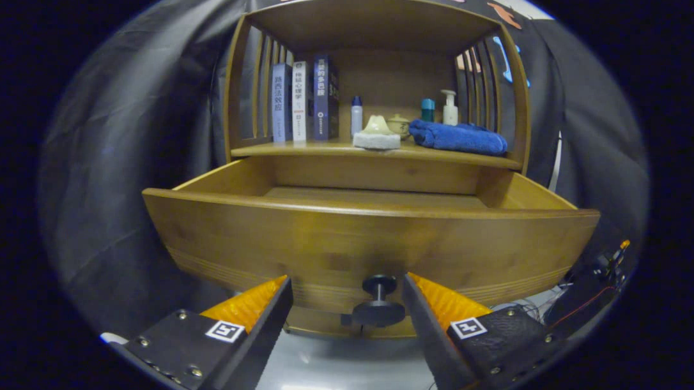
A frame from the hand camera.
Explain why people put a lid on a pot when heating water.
A lid keeps the heat in, so the water boils sooner.

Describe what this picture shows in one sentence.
A two-fingered gripper is in front of an open wooden drawer, with a shelf above it holding books, bottles and a blue towel.

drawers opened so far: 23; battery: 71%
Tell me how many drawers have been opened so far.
So far, 23 drawers have been opened.

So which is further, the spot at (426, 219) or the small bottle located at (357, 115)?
The small bottle located at (357, 115).

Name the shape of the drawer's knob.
Round.

